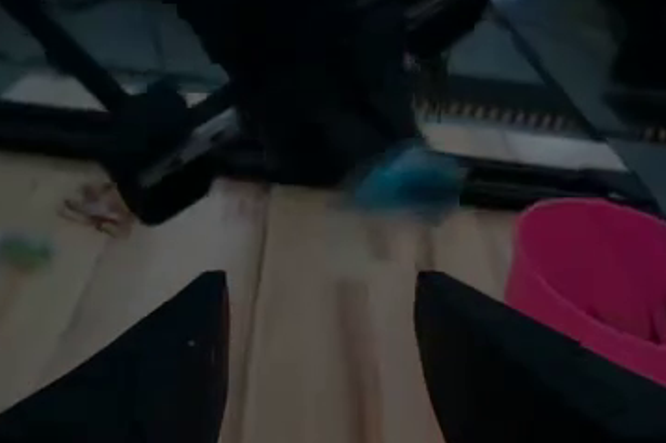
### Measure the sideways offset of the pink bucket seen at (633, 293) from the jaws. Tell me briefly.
0.256 metres to the right.

